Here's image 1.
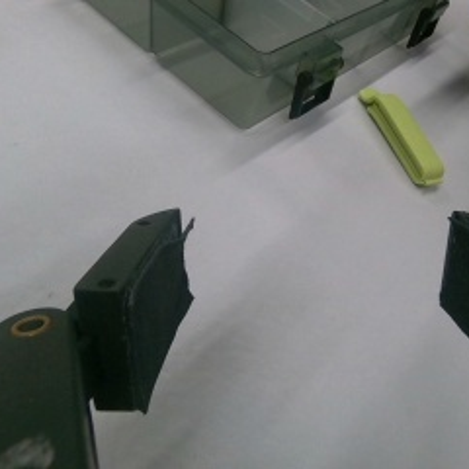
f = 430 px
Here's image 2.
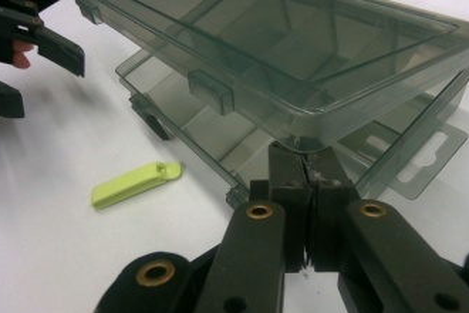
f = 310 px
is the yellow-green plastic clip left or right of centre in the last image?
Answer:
left
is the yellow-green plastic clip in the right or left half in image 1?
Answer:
right
